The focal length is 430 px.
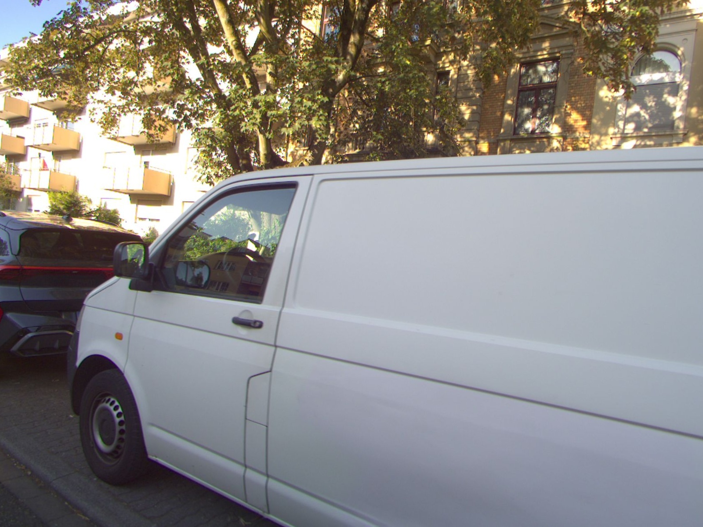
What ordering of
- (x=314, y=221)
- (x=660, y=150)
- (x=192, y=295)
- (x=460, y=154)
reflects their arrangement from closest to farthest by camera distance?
1. (x=660, y=150)
2. (x=460, y=154)
3. (x=314, y=221)
4. (x=192, y=295)

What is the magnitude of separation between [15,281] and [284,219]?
3.24 metres

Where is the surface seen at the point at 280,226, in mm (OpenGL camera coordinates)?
(-336, 168, -2080)

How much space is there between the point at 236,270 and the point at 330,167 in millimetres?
917

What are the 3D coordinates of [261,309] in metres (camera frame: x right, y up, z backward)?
(-0.58, -0.29, -2.83)

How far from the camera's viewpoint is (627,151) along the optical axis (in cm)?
138

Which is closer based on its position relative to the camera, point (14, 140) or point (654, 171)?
point (654, 171)

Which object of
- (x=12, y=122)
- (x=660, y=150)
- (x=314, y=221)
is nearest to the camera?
(x=660, y=150)

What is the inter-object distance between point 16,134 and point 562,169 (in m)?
44.7

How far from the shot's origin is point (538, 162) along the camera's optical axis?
1432 millimetres

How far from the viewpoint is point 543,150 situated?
4.57 ft

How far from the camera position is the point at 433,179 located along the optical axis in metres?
1.77

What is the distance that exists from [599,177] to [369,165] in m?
1.02

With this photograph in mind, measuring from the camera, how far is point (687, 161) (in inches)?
47.0

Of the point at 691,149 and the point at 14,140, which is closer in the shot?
the point at 691,149

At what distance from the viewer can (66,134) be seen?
2895 cm

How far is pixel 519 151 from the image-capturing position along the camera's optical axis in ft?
4.72

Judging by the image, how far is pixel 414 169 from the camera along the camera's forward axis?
1695mm

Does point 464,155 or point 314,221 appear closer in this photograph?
point 464,155

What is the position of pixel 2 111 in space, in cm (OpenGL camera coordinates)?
(-2526, 1059, -3327)

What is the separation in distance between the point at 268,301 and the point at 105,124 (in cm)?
1172

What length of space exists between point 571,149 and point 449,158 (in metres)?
0.41

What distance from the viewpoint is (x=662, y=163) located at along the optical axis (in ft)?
3.99
